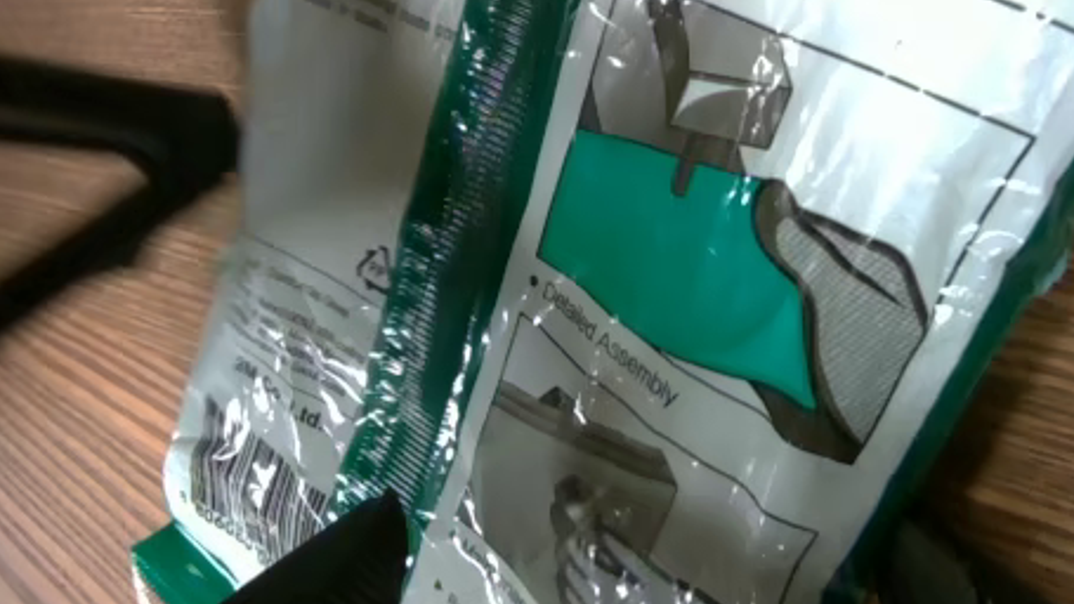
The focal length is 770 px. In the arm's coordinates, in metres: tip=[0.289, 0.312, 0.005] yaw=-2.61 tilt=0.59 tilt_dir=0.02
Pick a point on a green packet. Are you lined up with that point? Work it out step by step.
Green packet: pixel (817, 43)
Where the gripper would land: (649, 530)
Gap right in the picture ≈ 0.020 m
Gap up in the picture ≈ 0.059 m
Picture right, in the arm's axes = (cos(yaw), sin(yaw)) = (cos(-2.61), sin(-2.61)) = (-0.862, -0.507)
Picture up, in the arm's axes = (-sin(yaw), cos(yaw)) = (0.507, -0.862)
Move = gap right × picture right + gap up × picture up = 0.020 × (-0.862, -0.507) + 0.059 × (0.507, -0.862) = (0.013, -0.061) m
New position = tip + move = (0.289, 0.312) + (0.013, -0.061) = (0.302, 0.251) m
Length of the move = √(0.013² + (-0.061)²) = 0.062 m
Lined up (within 0.02 m)? 0.062 ≥ 0.02, so no
